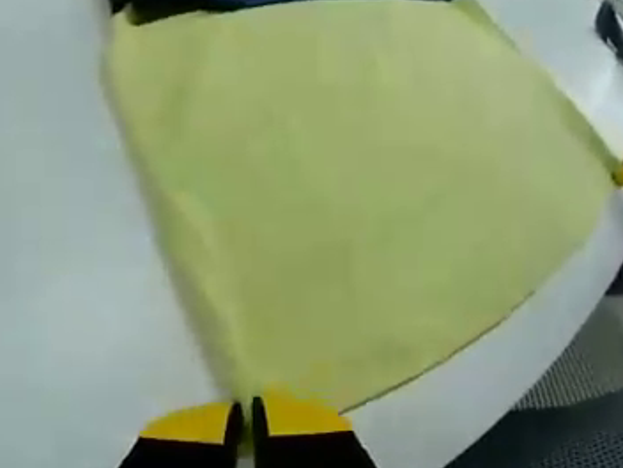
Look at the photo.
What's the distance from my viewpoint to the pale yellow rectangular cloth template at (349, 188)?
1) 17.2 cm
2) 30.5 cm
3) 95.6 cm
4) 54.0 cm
1) 17.2 cm
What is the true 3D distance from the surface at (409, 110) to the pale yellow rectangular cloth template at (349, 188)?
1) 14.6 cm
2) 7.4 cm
2) 7.4 cm
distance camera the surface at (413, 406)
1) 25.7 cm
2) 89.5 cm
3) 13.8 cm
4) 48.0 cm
3) 13.8 cm
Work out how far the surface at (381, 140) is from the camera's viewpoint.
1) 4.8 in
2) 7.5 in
2) 7.5 in
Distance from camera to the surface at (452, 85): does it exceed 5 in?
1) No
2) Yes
2) Yes
